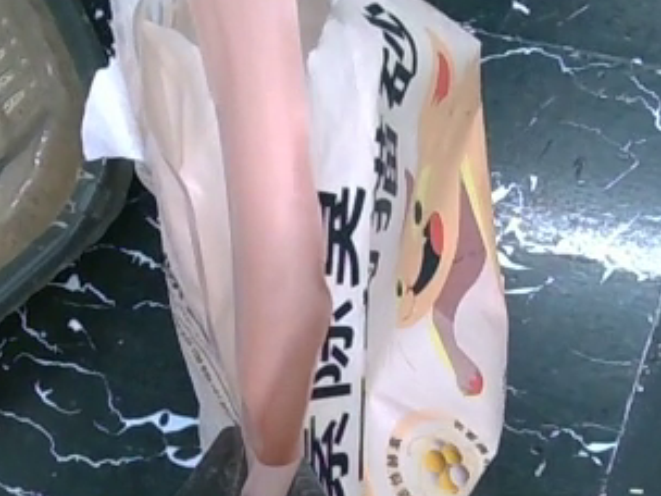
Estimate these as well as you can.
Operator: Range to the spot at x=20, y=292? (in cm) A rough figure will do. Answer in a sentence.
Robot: The z-distance from the camera to the spot at x=20, y=292 is 35 cm.
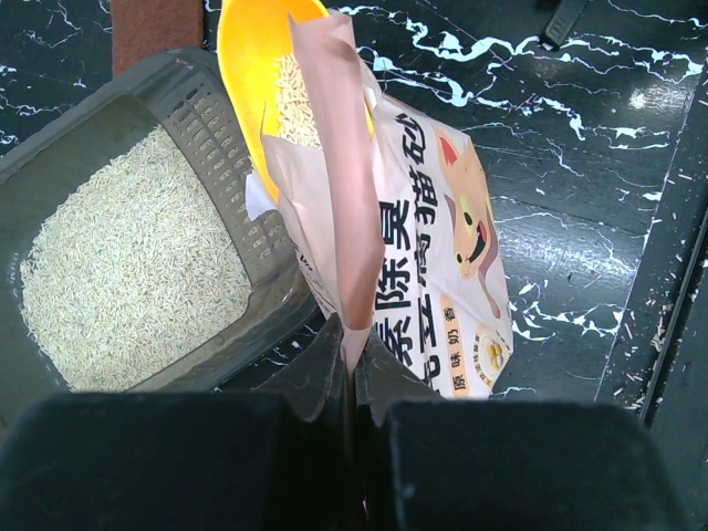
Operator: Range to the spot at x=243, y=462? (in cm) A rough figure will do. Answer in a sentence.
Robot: The z-distance from the camera to the spot at x=243, y=462 is 3 cm.
